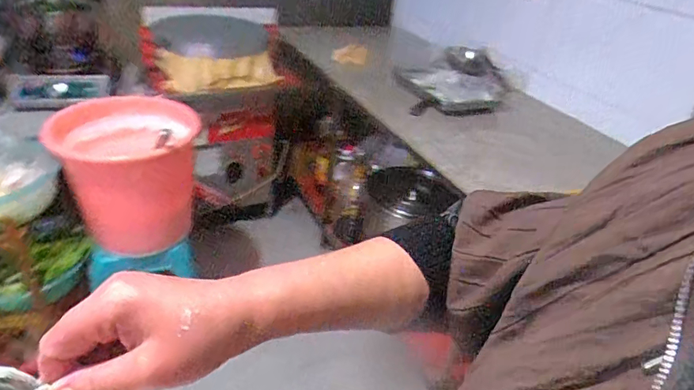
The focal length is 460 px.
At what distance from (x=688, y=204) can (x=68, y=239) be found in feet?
4.643

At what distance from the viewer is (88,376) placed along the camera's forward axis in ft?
0.842

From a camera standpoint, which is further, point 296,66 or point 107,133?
point 296,66

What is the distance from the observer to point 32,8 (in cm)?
143.0

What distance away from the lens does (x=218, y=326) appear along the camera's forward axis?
27.4 cm

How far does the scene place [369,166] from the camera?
2.051 metres

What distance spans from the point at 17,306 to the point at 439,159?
119.0 cm

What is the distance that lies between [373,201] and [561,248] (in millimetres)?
1523

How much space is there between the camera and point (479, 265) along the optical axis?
12.89 inches

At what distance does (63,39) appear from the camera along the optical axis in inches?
59.10

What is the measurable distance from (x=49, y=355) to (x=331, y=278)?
17.4cm

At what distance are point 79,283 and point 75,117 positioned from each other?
1.584 ft

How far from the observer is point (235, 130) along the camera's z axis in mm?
1846

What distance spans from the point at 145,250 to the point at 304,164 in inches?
31.56

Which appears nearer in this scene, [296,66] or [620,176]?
[620,176]

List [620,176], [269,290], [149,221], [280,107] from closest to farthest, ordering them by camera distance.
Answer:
[620,176], [269,290], [149,221], [280,107]

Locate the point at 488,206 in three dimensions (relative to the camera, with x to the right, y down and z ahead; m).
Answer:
(0.111, 0.009, 0.357)

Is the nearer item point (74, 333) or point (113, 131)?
point (74, 333)

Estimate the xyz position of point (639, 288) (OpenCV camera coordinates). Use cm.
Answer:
(12.8, 4.1, 20.0)

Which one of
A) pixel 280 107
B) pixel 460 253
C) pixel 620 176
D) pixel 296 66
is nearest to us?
pixel 620 176

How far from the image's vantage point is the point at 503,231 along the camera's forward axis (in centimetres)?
33.5

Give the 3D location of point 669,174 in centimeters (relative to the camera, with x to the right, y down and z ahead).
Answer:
(15.9, -1.0, 22.4)

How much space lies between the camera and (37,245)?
1197 mm
